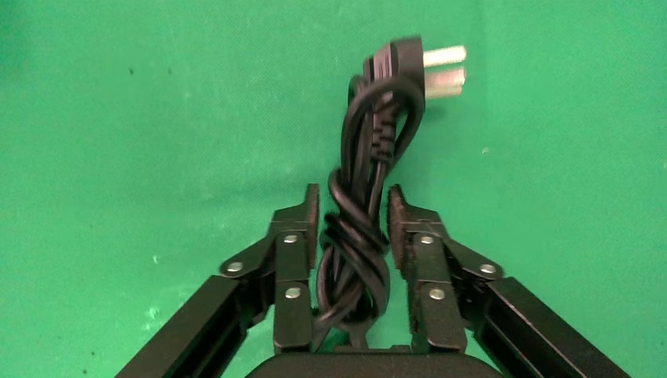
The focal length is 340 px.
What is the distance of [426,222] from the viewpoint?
0.14 metres

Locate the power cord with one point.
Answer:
[363, 213]

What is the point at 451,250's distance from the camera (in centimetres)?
11.8

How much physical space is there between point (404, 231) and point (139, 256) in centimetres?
15.0

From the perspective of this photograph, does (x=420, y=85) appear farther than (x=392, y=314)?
No

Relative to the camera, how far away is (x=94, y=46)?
0.18 meters

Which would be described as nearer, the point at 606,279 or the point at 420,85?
the point at 420,85

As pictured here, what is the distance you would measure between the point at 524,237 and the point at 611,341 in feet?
0.29

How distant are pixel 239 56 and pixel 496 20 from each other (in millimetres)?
144

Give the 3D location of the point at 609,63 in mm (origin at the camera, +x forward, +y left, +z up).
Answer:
(195, -159, 75)

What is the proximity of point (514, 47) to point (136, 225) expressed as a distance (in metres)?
0.23

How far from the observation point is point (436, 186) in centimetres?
19.7

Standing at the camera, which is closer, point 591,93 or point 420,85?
point 420,85

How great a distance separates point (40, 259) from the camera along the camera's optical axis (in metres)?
0.19

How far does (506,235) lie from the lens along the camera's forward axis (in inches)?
7.95

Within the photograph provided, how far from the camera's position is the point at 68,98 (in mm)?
181

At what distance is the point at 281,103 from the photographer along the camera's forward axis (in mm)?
187

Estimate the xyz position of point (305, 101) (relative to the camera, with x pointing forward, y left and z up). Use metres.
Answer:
(0.188, 0.016, 0.050)
